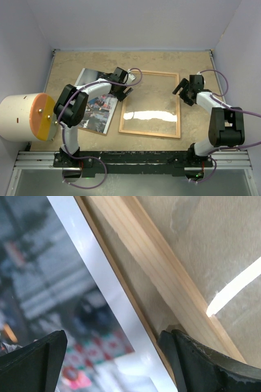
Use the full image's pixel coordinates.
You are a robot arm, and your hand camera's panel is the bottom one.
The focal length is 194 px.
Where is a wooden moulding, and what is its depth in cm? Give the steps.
Location: (159, 267)
Opposite edges: (154, 285), (181, 265)
Size in the image = √((181 - 154)² + (285 - 265)²) = 34 px
Real size ≈ 2.3 cm
Depth = focal length · real size / size in the image = 194 · 2.3 / 34 = 13.1 cm
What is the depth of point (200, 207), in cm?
11.7
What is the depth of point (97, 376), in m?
0.180
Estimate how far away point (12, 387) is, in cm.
8.0
